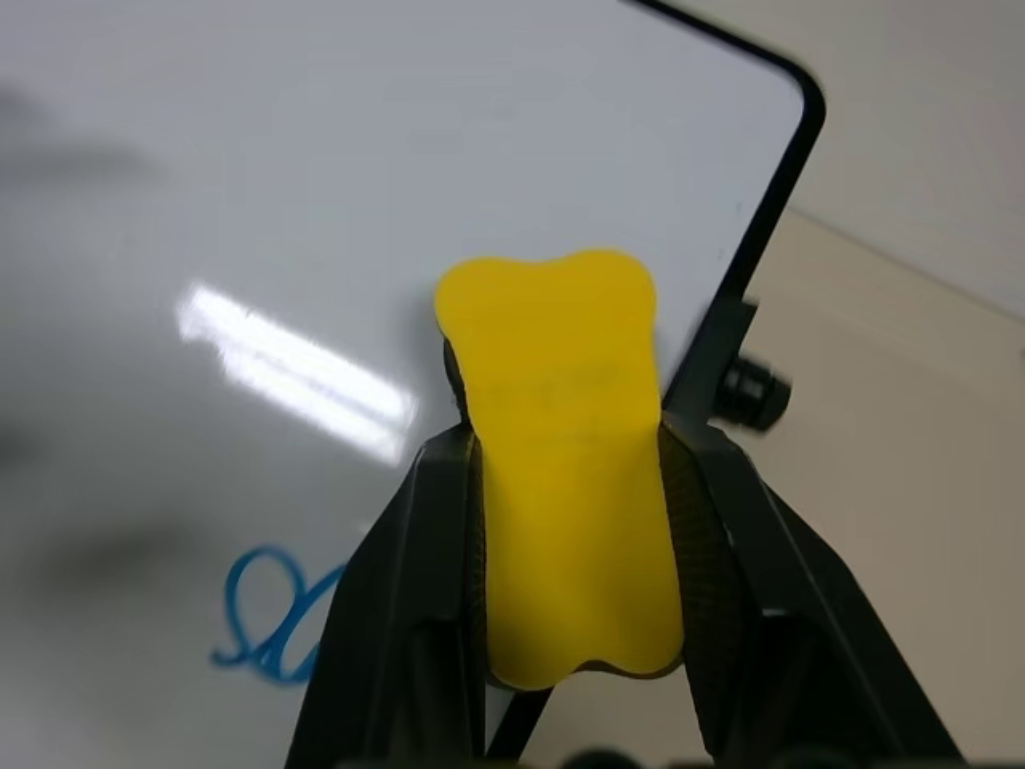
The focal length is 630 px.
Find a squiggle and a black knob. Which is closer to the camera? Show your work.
Squiggle: at (274, 622), depth ≈ 10.2 cm
Black knob: at (753, 391), depth ≈ 12.3 cm
Comparison: 10.2 < 12.3
Answer: squiggle
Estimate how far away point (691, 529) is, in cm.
8.2
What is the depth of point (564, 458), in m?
0.096
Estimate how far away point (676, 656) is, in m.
0.085
